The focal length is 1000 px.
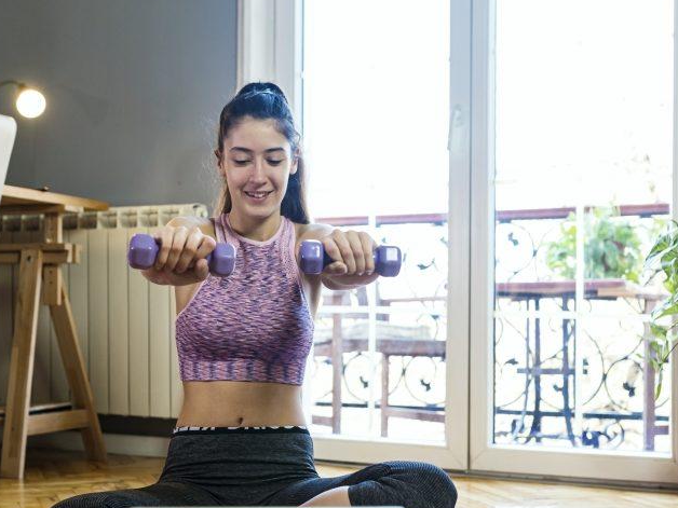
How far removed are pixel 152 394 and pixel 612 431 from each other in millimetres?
1370

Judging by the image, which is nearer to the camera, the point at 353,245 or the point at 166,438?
the point at 353,245

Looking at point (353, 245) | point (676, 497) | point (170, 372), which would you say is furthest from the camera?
point (170, 372)

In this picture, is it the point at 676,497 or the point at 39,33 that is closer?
the point at 676,497

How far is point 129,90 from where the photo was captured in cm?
329

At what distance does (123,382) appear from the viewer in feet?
10.1

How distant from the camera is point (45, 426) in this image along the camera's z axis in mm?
2804

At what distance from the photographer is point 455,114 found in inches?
115

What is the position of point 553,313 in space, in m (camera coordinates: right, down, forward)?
(0.61, 0.17, 2.86)

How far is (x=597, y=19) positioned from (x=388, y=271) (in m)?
1.75

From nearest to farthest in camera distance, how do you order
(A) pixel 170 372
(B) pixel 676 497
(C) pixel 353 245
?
(C) pixel 353 245 → (B) pixel 676 497 → (A) pixel 170 372

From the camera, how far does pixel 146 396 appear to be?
3.04 meters

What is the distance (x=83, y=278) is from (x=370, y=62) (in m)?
1.13

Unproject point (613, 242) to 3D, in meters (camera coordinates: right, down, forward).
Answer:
(0.79, -0.03, 2.89)

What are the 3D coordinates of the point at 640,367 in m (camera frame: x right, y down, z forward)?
(0.85, 0.32, 2.80)

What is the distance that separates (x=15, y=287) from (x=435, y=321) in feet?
4.55

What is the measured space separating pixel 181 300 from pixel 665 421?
5.52 ft

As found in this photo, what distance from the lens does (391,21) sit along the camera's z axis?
3.04 m

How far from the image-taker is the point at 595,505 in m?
2.41

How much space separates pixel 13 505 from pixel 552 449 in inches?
56.8

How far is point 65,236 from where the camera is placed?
3.22 meters

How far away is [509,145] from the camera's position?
2904mm

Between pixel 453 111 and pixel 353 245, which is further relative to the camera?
pixel 453 111
